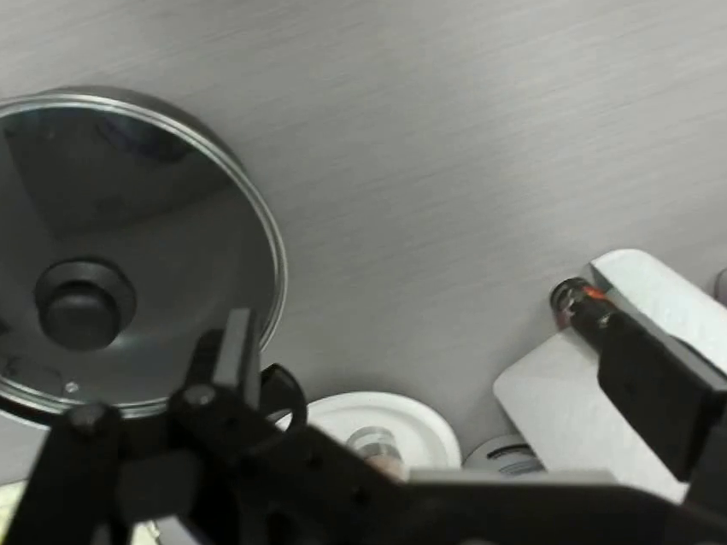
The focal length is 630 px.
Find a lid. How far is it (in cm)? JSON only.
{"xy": [345, 413], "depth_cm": 59.1}
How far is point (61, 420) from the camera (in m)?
0.11
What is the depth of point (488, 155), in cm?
51.1
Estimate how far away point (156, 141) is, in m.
0.37
